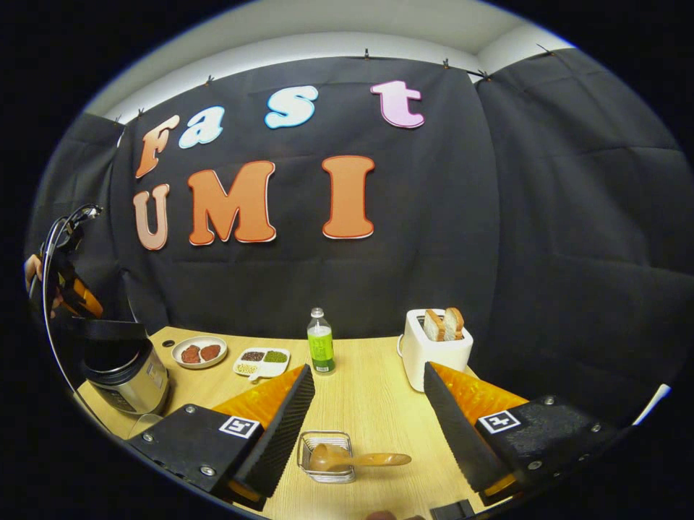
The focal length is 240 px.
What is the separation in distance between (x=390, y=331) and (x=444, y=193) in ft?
1.95

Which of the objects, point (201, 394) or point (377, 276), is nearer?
point (201, 394)

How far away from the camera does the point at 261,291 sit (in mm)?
776

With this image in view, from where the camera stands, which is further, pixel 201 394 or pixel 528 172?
pixel 528 172

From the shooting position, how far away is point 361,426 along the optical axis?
1.138 feet

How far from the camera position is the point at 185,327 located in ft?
2.68

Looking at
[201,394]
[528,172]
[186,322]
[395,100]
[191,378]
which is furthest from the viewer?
[186,322]

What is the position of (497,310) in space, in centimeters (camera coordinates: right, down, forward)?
(56.6, 21.8, 71.4)

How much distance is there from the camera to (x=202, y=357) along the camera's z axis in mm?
562

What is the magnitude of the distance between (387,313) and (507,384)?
590 millimetres

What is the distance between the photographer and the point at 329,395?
460 millimetres

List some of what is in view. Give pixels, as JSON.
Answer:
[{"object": "rice cooker", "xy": [123, 368]}, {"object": "wire chopstick holder", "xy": [318, 475]}]

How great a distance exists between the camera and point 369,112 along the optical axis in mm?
665

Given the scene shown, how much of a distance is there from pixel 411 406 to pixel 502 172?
0.92 meters

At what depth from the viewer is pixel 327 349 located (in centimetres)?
54.0

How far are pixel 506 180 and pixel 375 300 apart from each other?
712 mm

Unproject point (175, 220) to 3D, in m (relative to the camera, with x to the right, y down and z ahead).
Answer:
(-0.701, -0.184, 0.727)

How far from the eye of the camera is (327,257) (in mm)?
760
